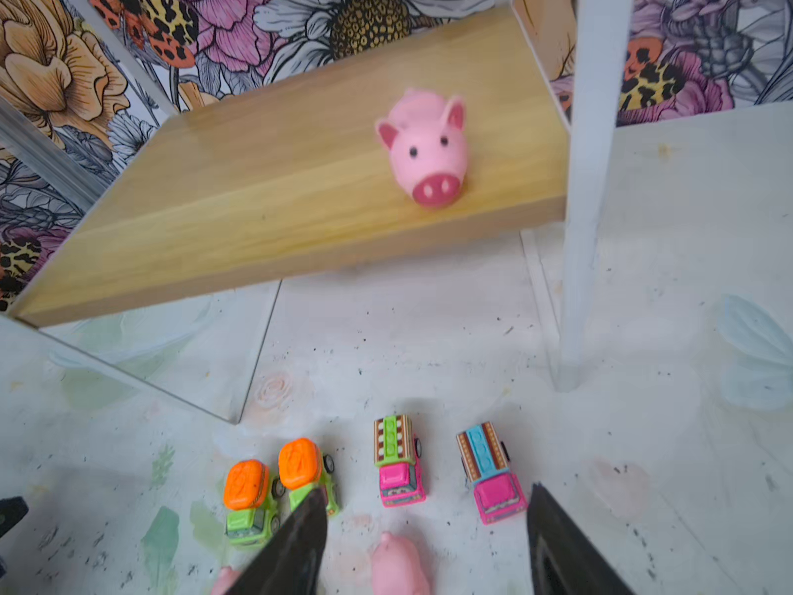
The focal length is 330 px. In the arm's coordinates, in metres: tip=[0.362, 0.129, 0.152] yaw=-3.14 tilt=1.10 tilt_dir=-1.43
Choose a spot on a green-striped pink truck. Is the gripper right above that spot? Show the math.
Green-striped pink truck: pixel (400, 469)
Where the gripper would land: (484, 539)
Gap right in the image ~ -0.046 m
Gap up in the image ~ 0.035 m
Image right, in the arm's axes = (cos(yaw), sin(yaw)) = (cos(-3.14), sin(-3.14)) = (-1.000, -0.002)
Image up, in the arm's axes = (-sin(yaw), cos(yaw)) = (0.002, -1.000)
Move = gap right * image right + gap up * image up = -0.046 * (-1.000, -0.002) + 0.035 * (0.002, -1.000) = (0.046, -0.035) m
New position = tip + move = (0.362, 0.129) + (0.046, -0.035) = (0.408, 0.094) m
Distance to move = sqrt(0.046**2 + (-0.035)**2) = 0.058 m
Lined up (within 0.02 m)? 0.058 >= 0.02, so no
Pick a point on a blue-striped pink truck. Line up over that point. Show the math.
Blue-striped pink truck: pixel (490, 471)
Where the gripper would land: (484, 539)
Gap right in the image ~ 0.011 m
Gap up in the image ~ 0.030 m
Image right, in the arm's axes = (cos(yaw), sin(yaw)) = (cos(-3.14), sin(-3.14)) = (-1.000, -0.002)
Image up, in the arm's axes = (-sin(yaw), cos(yaw)) = (0.002, -1.000)
Move = gap right * image right + gap up * image up = 0.011 * (-1.000, -0.002) + 0.030 * (0.002, -1.000) = (-0.011, -0.030) m
New position = tip + move = (0.362, 0.129) + (-0.011, -0.030) = (0.351, 0.099) m
Distance to move = sqrt((-0.011)**2 + (-0.030)**2) = 0.032 m
Lined up already (within 0.02 m)? 0.032 >= 0.02, so no
